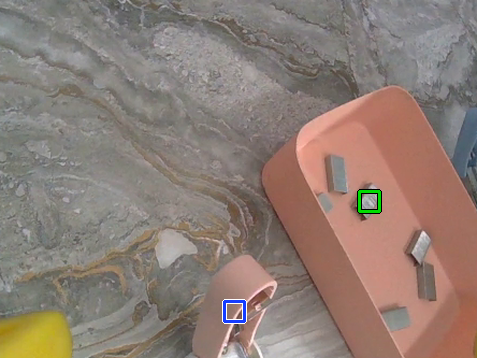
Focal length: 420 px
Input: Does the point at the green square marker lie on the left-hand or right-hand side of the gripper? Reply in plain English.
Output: Measured against the claw, the point at the green square marker lies right.
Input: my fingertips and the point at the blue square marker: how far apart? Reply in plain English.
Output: Right now, the point at the blue square marker is 5.6 centimeters from the gripper tips.
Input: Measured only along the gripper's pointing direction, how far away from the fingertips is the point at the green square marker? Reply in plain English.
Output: The point at the green square marker lies ahead of the gripper tips, along the gripper axis, by 18.5 centimeters.
